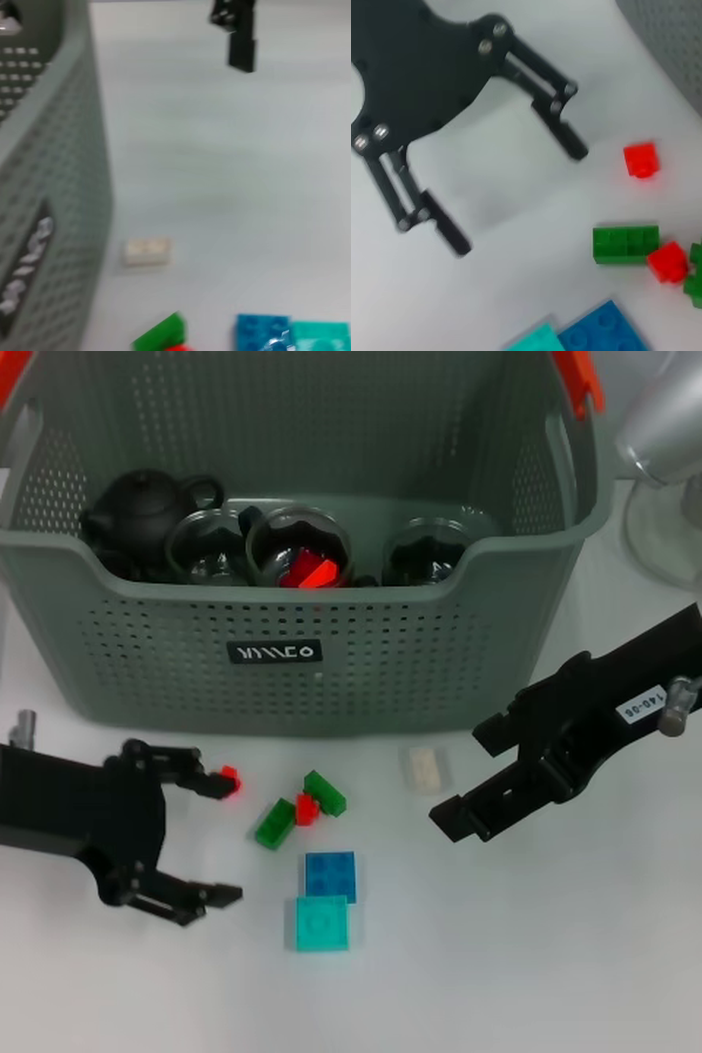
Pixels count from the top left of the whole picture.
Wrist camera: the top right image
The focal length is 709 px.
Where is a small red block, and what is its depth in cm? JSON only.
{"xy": [641, 160], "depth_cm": 36.0}
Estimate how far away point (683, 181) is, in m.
0.361
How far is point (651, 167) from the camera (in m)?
0.362
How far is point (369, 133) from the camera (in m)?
0.297
